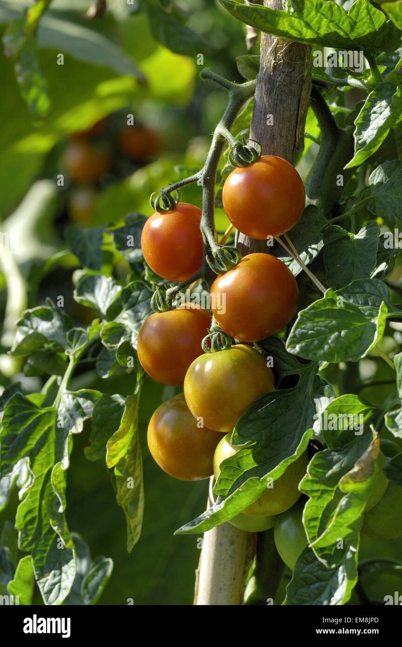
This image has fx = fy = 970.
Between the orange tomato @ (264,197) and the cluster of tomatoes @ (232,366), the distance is 73 millimetres.
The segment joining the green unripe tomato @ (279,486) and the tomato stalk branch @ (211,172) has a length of 139 millimetres.
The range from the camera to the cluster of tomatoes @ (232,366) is 412 millimetres.
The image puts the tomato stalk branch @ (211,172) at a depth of 426 millimetres.
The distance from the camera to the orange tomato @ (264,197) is 412 millimetres.
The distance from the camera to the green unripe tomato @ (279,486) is 413 millimetres.
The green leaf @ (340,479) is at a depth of 377 millimetres.
